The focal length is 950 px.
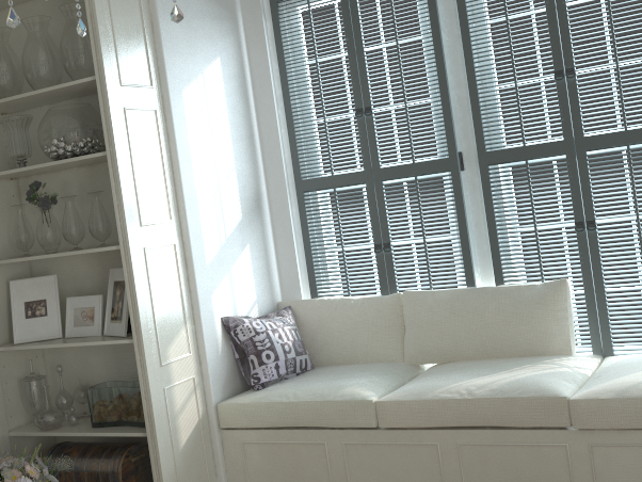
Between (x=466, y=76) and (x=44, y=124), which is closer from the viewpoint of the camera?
(x=44, y=124)

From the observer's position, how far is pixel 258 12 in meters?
4.89

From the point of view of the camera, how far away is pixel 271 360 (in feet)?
14.5

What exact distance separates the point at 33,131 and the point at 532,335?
8.37ft

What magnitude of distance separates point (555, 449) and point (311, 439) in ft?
3.36

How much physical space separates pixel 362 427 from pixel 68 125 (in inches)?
71.7

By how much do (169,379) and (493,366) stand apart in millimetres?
1405

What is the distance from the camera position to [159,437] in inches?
156

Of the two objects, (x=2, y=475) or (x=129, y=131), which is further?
(x=129, y=131)

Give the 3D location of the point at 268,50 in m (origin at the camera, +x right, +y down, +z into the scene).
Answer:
(-0.27, -0.99, 4.89)

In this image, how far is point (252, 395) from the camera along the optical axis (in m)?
4.30

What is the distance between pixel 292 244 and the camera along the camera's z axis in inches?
194

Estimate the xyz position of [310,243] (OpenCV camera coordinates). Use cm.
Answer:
(-5, 1, 487)

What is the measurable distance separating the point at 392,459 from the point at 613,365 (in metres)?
0.98

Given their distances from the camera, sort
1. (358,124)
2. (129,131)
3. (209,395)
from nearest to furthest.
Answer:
(129,131)
(209,395)
(358,124)

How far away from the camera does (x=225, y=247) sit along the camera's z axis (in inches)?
178

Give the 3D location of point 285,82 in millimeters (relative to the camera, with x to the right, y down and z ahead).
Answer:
(-184, -811, 4831)

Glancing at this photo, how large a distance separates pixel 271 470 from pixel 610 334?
161 centimetres

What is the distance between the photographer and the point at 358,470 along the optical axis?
4042 millimetres

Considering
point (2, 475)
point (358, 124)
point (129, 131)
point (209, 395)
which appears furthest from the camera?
point (358, 124)

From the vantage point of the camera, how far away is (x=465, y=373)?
412 cm

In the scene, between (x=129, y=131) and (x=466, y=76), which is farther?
(x=466, y=76)

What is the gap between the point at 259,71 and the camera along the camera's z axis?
16.1 ft
